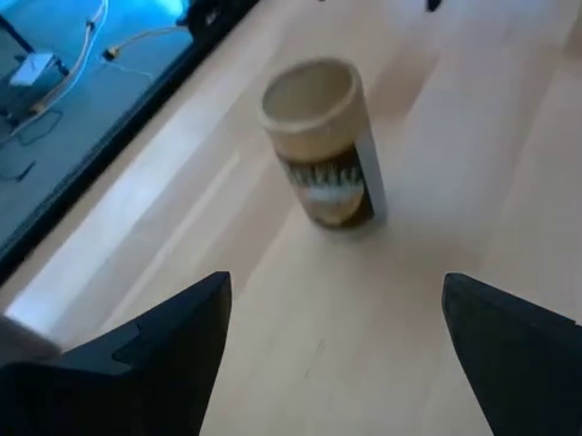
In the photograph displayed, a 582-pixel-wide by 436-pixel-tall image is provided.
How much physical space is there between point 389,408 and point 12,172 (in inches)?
112.40

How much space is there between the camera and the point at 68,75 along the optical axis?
297.6 centimetres

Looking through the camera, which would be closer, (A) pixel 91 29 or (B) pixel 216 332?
(B) pixel 216 332

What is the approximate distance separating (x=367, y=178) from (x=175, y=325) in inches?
7.58

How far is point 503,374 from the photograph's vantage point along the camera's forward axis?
0.078 meters

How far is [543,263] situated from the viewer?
230 mm

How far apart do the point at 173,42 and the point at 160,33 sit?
26.5 centimetres

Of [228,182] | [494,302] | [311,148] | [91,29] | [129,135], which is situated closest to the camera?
[494,302]

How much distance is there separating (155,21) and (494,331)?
3497 mm

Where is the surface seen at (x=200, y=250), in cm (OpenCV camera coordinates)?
(-7.4, 2.6, 32.2)

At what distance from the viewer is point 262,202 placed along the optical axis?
0.330m

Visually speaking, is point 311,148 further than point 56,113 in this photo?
No

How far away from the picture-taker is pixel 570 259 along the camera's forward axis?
0.226 meters

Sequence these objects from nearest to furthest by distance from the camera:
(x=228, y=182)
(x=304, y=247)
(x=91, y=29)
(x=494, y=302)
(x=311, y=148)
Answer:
(x=494, y=302) < (x=311, y=148) < (x=304, y=247) < (x=228, y=182) < (x=91, y=29)

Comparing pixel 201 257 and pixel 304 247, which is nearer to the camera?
pixel 304 247

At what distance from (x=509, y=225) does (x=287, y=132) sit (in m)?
0.155

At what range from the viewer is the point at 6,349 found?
0.853 ft

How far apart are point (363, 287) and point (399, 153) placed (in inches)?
4.68

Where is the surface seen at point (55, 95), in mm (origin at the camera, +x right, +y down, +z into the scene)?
(-1732, -903, 2862)

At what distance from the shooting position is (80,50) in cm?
315.9

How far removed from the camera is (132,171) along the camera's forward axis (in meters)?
0.417

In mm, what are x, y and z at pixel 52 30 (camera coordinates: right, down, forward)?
(-2099, -1650, 3434)

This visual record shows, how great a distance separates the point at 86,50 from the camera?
313.7 centimetres
